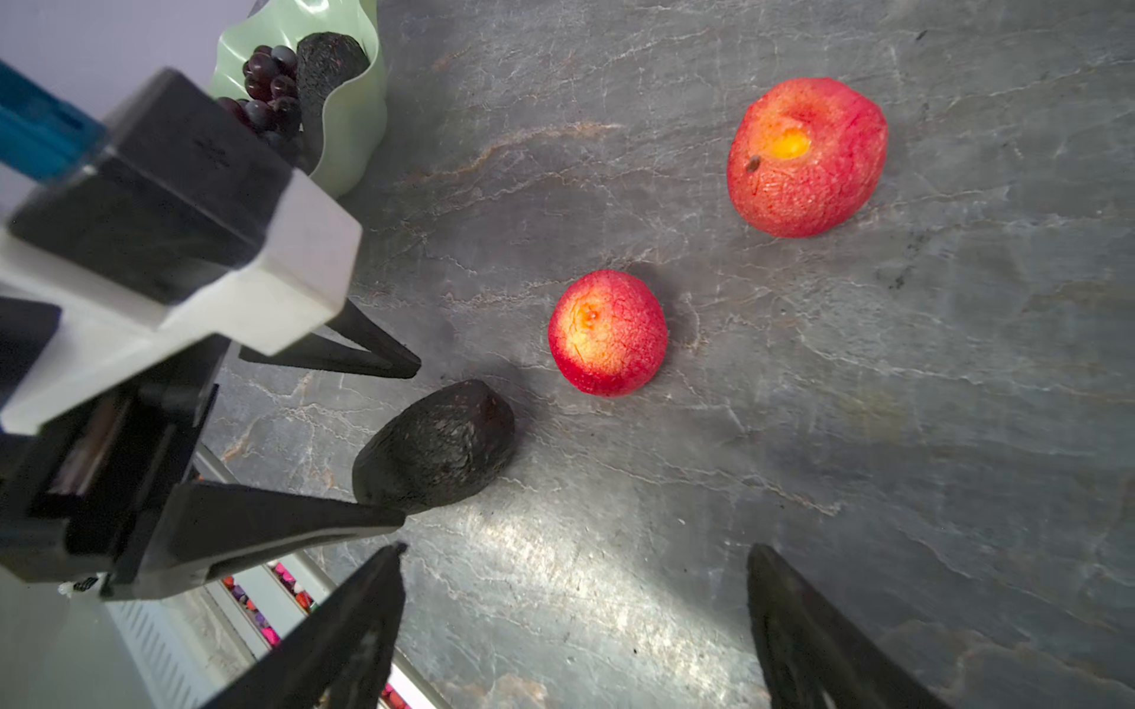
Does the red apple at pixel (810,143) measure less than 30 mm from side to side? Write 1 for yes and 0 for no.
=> 0
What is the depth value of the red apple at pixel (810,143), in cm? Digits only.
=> 14.5
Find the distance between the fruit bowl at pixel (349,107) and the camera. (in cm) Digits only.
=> 26.1
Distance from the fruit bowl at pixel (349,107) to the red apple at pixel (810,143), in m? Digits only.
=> 0.272
